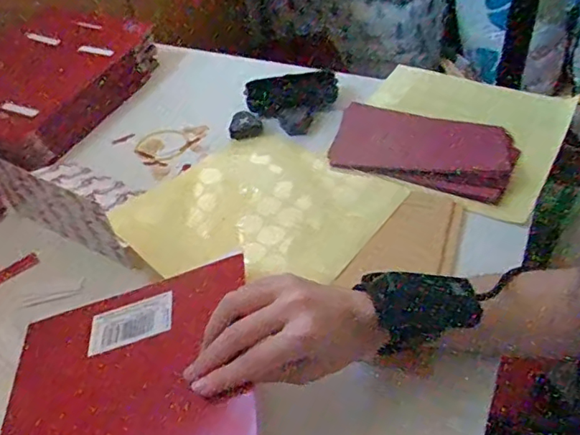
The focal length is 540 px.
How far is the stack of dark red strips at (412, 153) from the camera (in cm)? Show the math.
Endpoints: (338, 127), (513, 170)
Real size: about 19.4 cm
Size in pixels = sqrt((513 - 338)^2 + (170 - 127)^2) = 180 px
Depth = focal length * real size / size in pixels = 540 * 19.4 / 180 = 58.2 cm
